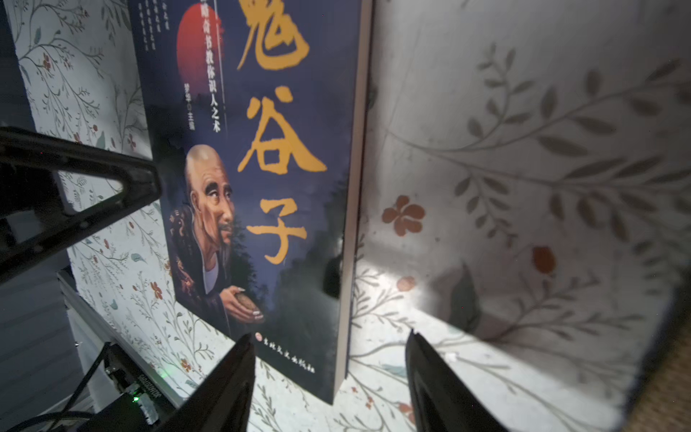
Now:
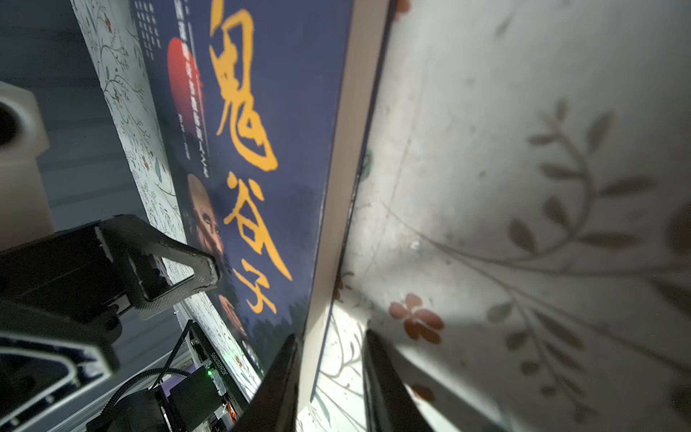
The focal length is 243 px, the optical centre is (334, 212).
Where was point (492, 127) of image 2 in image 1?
[458, 61]
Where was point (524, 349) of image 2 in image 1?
[477, 208]
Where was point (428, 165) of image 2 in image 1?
[418, 91]
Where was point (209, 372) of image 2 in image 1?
[136, 397]
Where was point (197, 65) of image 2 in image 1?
[218, 14]
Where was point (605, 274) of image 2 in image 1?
[516, 141]
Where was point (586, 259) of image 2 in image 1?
[507, 134]
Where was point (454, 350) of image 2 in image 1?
[432, 231]
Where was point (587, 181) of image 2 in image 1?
[506, 87]
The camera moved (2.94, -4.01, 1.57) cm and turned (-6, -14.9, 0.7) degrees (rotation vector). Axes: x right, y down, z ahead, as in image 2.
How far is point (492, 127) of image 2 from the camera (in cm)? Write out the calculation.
Match in image 1: (458, 61)
Lens distortion: small, but non-square pixels can throw off triangulation
Depth by eye ≈ 4.7 cm
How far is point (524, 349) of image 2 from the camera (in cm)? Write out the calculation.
Match in image 1: (477, 208)
Lens distortion: small, but non-square pixels can throw off triangulation
Depth by eye ≈ 5.6 cm
